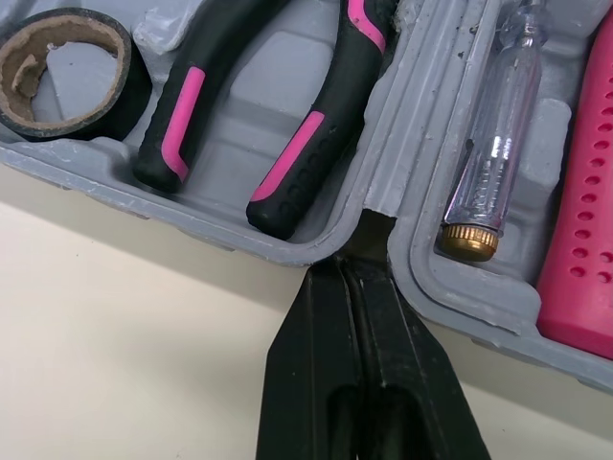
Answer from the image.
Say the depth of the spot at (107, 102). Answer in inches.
It's roughly 3.9 in from the lens.
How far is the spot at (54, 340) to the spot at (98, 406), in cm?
Close to 2.2 cm.
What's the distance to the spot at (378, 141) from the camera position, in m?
Estimated at 0.087 m.
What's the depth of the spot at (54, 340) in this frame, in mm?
It's 101 mm away.
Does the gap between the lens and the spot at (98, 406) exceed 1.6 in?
yes
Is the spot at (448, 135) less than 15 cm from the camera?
yes
